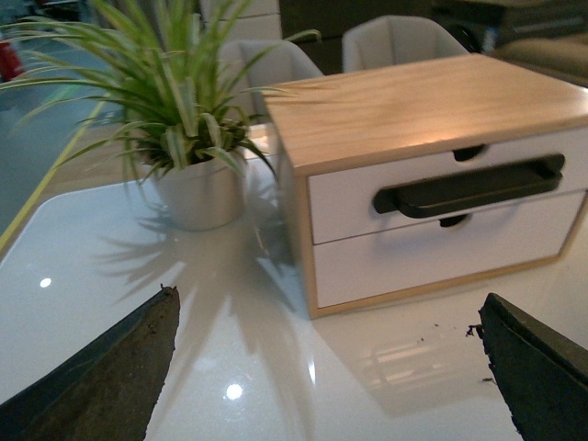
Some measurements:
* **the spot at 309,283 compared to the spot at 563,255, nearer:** spot at 309,283
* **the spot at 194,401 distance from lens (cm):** 38
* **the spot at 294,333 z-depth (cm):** 44
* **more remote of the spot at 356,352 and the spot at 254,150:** spot at 254,150
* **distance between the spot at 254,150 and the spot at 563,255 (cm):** 45
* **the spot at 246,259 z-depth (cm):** 56
